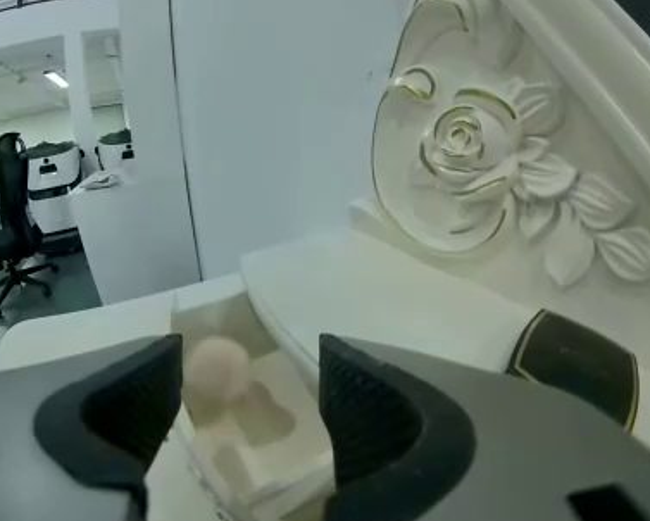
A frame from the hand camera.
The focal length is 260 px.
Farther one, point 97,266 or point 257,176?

point 97,266

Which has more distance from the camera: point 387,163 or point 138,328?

point 138,328

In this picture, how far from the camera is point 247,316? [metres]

0.207 m

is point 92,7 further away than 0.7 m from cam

yes

